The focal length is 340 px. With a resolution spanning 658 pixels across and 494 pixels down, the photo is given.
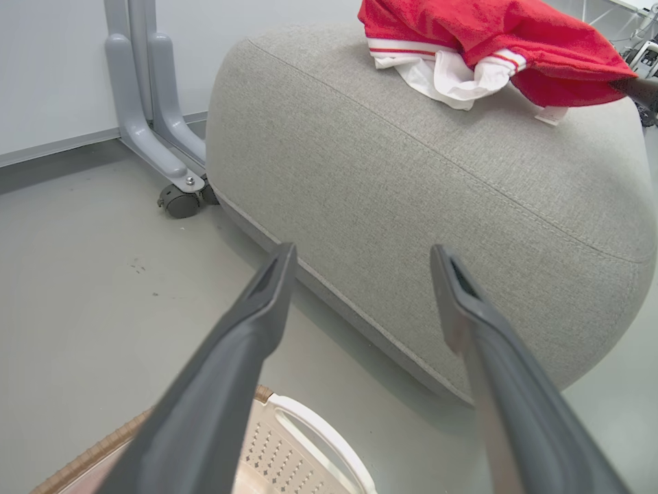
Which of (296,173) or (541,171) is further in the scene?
(296,173)

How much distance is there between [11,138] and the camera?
50.3cm

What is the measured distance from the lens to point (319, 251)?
406 mm

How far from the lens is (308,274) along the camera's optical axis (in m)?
0.454

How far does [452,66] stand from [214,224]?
18.21 inches

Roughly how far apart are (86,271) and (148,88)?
337mm

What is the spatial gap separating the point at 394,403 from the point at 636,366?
1.697ft

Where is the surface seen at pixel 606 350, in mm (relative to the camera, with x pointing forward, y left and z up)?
(291, -259, -98)

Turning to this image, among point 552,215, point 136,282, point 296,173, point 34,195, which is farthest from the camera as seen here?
point 34,195

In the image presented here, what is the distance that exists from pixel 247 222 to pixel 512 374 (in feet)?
1.510

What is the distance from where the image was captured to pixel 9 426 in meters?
0.355

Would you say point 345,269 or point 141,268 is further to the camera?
point 141,268

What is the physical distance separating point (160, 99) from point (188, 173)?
0.157 m

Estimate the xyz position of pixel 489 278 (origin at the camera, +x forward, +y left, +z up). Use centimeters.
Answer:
(29.0, -14.3, -2.8)

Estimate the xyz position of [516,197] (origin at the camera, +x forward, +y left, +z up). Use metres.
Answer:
(0.277, -0.162, 0.043)

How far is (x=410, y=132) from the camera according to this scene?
312 mm

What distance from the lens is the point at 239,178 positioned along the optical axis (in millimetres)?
452

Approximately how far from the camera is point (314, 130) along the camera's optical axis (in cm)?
35.0

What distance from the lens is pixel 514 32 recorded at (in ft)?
0.914

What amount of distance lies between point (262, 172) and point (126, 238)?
28.5 centimetres

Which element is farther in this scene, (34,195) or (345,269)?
(34,195)

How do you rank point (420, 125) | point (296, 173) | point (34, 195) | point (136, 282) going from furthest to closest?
point (34, 195) → point (136, 282) → point (296, 173) → point (420, 125)

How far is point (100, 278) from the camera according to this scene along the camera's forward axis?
49.3 cm
